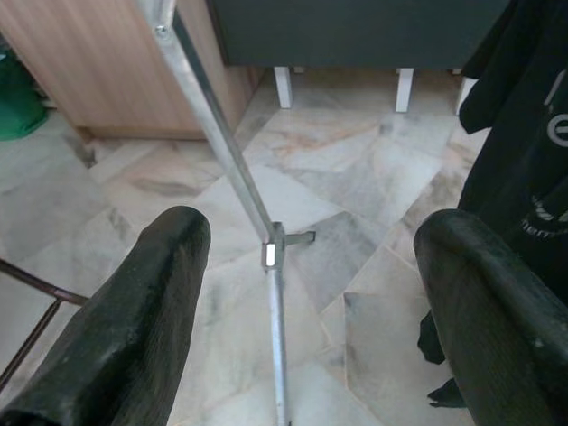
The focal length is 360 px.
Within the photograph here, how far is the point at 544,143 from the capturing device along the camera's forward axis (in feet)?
1.095

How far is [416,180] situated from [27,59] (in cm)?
116.2

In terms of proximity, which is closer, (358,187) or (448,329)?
(448,329)

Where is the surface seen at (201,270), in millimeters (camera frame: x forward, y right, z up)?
(100, -23, -16)

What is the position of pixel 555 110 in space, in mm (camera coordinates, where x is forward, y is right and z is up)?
(317, 243, 92)

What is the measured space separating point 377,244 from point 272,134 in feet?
1.761

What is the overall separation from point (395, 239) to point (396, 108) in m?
0.512

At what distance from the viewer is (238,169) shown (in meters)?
0.369

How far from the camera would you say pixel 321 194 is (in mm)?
1018

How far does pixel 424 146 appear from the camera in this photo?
1.072 meters

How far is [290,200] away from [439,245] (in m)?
0.929

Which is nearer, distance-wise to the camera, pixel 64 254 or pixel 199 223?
pixel 199 223

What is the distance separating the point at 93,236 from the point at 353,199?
0.741 metres

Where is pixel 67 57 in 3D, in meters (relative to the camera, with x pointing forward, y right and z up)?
(0.991, -0.601, 0.432)

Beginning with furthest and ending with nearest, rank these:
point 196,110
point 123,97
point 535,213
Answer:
point 123,97, point 535,213, point 196,110

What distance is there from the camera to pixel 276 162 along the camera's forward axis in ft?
3.680

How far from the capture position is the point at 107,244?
3.254ft

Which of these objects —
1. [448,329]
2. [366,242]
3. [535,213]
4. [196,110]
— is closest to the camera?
[448,329]

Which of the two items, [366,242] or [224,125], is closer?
[224,125]

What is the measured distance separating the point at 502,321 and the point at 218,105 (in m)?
0.287

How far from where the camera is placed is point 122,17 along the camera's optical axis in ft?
2.823

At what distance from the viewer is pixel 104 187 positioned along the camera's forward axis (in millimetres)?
1147

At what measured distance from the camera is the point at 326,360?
737 mm
